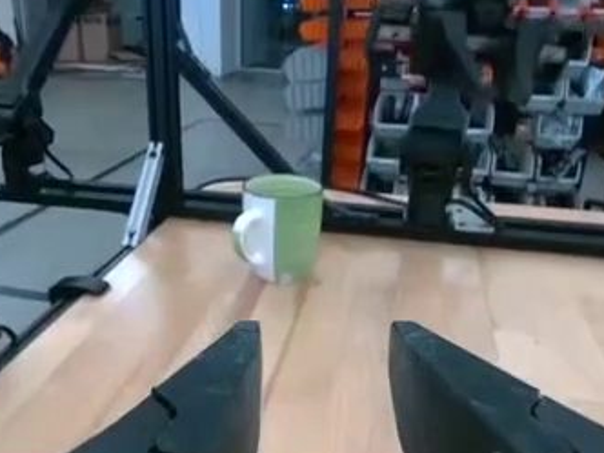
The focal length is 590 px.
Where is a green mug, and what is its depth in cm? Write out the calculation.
Pixel: (277, 222)
Edges: (269, 281), (284, 175)
Apparent span = √((284 - 269)² + (281 - 175)²) = 107 px
Real span ≈ 11.8 cm
Depth = focal length × real span / apparent span = 590 × 11.8 / 107 = 65.1 cm
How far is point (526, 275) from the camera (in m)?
0.681
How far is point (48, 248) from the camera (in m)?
2.791
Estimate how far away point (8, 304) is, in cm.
229.2
